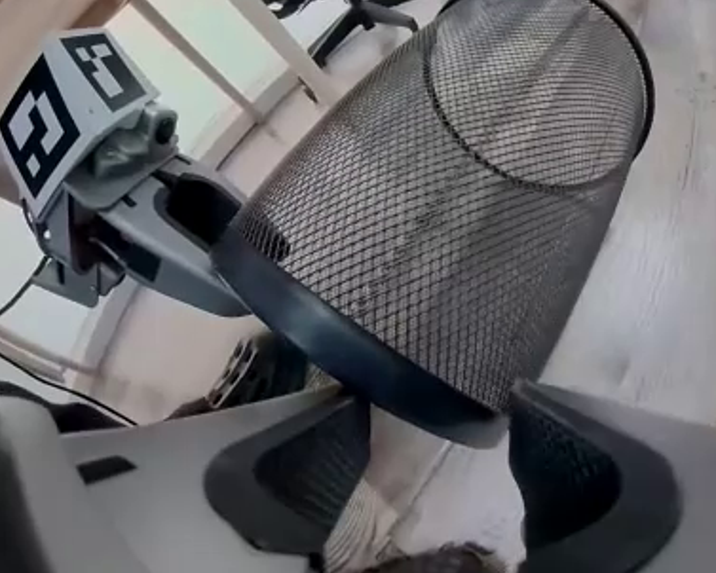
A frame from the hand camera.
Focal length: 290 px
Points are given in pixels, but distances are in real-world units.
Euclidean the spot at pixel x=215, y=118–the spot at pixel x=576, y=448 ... 1683mm
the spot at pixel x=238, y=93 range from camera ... 936mm
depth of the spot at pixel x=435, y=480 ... 241mm
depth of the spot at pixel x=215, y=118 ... 1279mm
